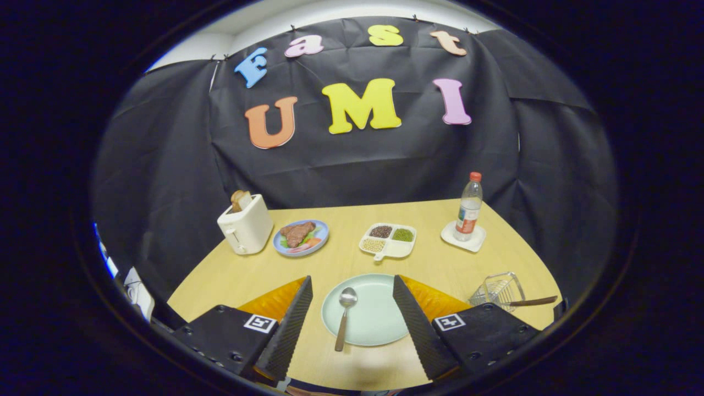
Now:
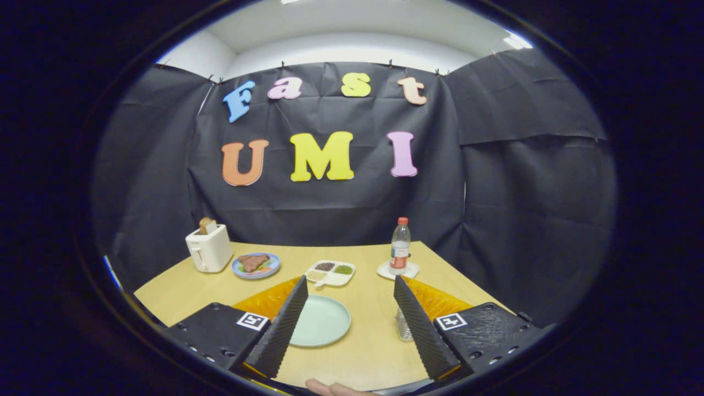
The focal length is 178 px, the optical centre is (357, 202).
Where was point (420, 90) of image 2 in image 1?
[456, 43]
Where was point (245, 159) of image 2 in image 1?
[273, 119]
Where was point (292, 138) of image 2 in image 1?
[324, 90]
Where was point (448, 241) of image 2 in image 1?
[502, 197]
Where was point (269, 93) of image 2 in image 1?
[286, 53]
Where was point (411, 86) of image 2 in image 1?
[446, 38]
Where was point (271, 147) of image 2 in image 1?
[302, 102]
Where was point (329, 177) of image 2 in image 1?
[373, 126]
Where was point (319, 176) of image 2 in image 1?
[361, 125]
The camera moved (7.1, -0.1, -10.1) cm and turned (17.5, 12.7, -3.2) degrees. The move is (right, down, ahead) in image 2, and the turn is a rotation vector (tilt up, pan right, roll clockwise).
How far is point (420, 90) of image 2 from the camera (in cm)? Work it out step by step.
Match in image 1: (456, 43)
Lens distortion: too large to triangulate
Depth ~ 95.9 cm
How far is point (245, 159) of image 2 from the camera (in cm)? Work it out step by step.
Match in image 1: (273, 119)
Lens distortion: too large to triangulate
Depth ~ 86.8 cm
